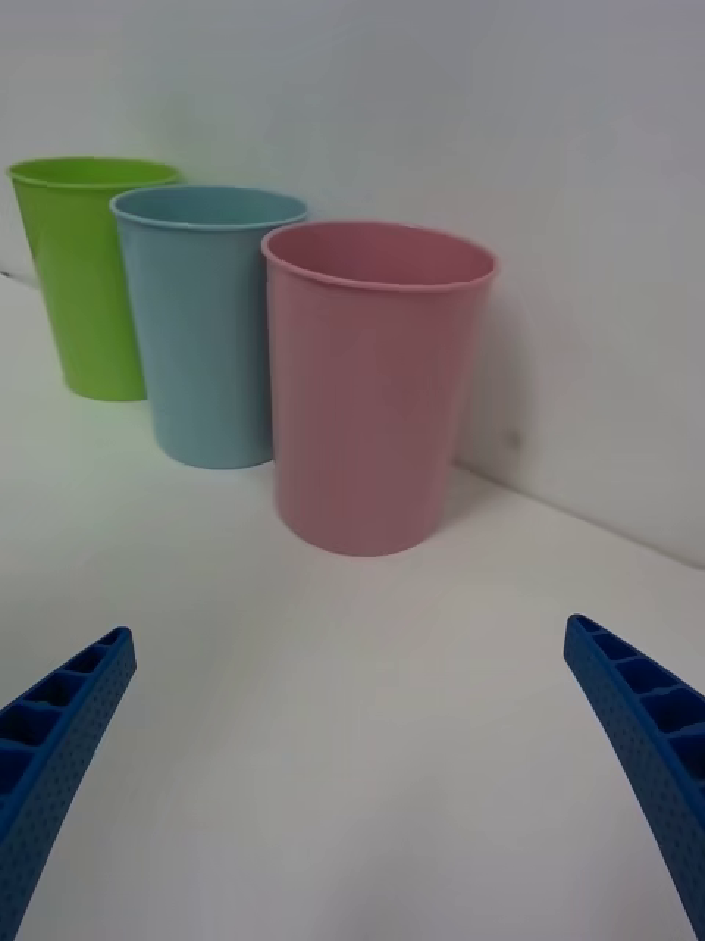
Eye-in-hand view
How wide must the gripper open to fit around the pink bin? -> 14.4 centimeters
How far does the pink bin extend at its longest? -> 26.6 centimeters
